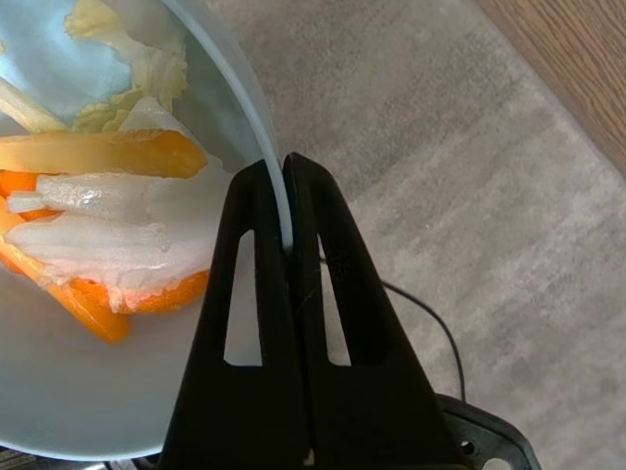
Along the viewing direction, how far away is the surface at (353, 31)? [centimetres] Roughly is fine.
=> 66 cm
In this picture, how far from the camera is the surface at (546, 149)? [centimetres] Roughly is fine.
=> 79 cm
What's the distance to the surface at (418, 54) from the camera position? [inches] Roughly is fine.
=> 27 in
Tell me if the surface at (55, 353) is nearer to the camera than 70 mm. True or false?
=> False
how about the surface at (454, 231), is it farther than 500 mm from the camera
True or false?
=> True
